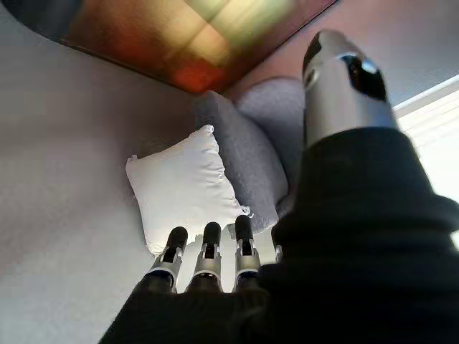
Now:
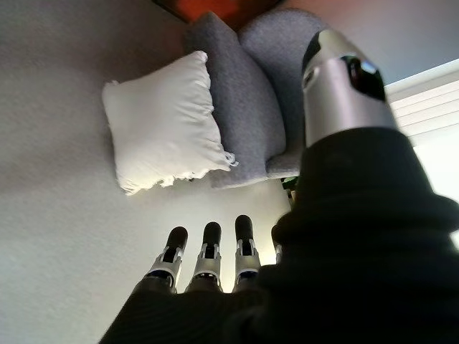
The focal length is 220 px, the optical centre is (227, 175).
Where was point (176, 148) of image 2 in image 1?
[198, 210]
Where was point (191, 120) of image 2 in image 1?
[209, 184]
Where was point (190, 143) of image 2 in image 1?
[210, 204]
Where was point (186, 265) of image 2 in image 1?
hidden
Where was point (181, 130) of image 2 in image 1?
[202, 194]
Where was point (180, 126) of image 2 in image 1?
[200, 191]
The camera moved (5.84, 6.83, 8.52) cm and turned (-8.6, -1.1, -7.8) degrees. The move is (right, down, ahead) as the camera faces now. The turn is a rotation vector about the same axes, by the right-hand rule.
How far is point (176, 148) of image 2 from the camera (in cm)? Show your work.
Match in image 1: (198, 210)
Lens distortion: small
Corrected for the turn = (198, 210) rotated by (8.6, 1.1, 7.8) degrees = (200, 173)
Parallax in y = 173 - 148 = 25 px
Pixels from centre = 173 - 175 = -2 px
Depth = (focal length · move down - pixels from centre · move ahead) / parallax = (220 · 6.83 - (-2) · 8.52) / 25 = (1502.6 - (-17.04)) / 25 = 1519.64 / 25 = 60.8 cm
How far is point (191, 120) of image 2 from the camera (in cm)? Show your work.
Match in image 1: (209, 184)
Lens distortion: small
Corrected for the turn = (209, 184) rotated by (8.6, 1.1, 7.8) degrees = (214, 149)
Parallax in y = 149 - 120 = 29 px
Pixels from centre = 149 - 175 = -26 px
Depth = (focal length · move down - pixels from centre · move ahead) / parallax = (220 · 6.83 - (-26) · 8.52) / 29 = (1502.6 - (-221.52)) / 29 = 1724.12 / 29 = 59.5 cm
